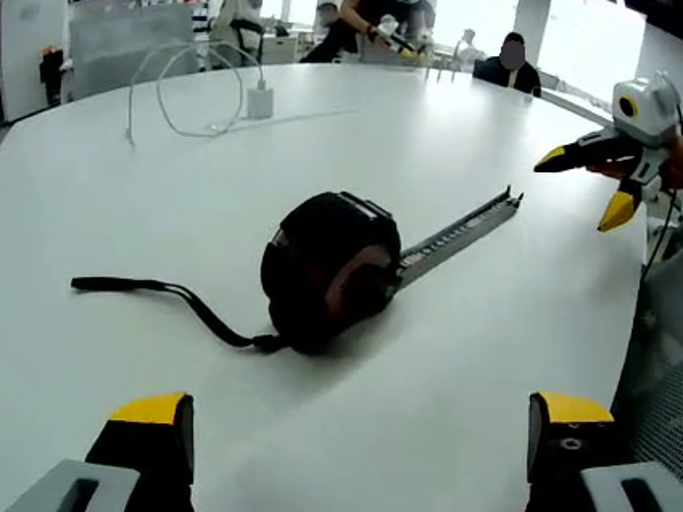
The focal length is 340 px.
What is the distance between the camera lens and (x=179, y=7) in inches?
35.61

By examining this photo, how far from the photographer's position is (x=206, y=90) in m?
0.740

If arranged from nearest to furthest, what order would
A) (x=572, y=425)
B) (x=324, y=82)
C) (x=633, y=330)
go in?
(x=572, y=425) < (x=633, y=330) < (x=324, y=82)

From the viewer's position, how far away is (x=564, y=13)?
3315 millimetres

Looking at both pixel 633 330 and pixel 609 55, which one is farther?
pixel 609 55

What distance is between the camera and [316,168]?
1.399 ft

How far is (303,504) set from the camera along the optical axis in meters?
0.134

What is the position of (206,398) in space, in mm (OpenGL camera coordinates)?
(-79, -82, -173)

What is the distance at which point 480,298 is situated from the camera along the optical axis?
270mm

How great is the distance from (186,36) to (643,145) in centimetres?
135.4

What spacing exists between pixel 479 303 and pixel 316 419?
16.5cm

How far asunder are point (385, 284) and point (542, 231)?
0.266 meters

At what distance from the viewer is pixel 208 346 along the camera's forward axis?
0.661 ft

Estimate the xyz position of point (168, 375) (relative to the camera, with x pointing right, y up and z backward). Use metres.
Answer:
(-0.107, -0.073, -0.180)

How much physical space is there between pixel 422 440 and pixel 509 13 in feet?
19.732

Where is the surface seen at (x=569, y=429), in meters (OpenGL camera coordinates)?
(0.066, -0.053, -0.075)

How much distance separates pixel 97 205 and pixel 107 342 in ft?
0.688

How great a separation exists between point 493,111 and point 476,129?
1.087 feet

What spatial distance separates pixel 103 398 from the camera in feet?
0.512

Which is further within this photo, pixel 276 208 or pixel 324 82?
pixel 324 82

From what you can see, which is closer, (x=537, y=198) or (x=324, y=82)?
(x=537, y=198)

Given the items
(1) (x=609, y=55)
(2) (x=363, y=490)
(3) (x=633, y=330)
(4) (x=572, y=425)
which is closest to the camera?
(4) (x=572, y=425)

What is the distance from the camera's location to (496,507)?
133 millimetres
